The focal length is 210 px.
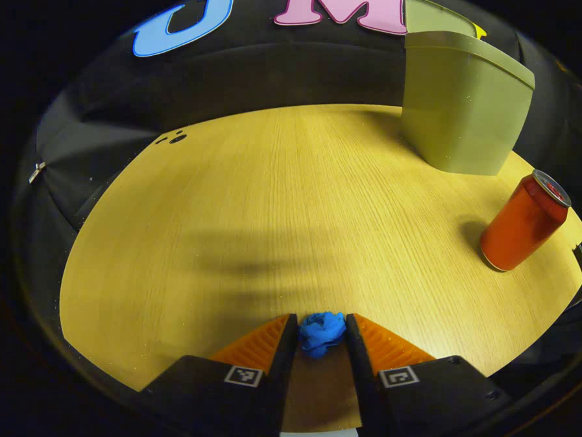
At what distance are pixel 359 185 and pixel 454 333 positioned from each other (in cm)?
21.3

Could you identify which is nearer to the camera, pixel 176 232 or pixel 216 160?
pixel 176 232

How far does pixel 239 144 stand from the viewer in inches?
14.57

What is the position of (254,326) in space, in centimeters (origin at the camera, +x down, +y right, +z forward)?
(9.3, -3.1, 14.0)

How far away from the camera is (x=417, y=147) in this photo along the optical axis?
299mm

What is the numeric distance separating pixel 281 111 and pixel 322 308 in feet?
1.81

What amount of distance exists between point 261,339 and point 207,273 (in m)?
0.10

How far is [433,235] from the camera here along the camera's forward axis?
177mm

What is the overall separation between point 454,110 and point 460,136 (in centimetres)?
4.5

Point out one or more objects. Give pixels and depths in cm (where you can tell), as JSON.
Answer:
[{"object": "bin", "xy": [464, 104], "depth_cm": 15.9}, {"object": "pop can", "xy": [522, 220]}, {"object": "tabletop", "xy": [265, 203], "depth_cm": 23.6}, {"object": "crumpled paper", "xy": [322, 332], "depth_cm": 11.0}]

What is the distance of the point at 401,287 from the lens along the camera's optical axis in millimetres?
145

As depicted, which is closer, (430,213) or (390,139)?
(430,213)

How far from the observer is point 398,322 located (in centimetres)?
12.5

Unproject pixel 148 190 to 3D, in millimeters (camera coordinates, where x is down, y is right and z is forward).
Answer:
(-58, -253, 302)

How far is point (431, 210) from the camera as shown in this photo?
0.662 ft

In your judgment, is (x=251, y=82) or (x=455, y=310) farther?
(x=251, y=82)

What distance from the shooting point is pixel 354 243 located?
0.18 m

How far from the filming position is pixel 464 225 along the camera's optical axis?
0.18 metres
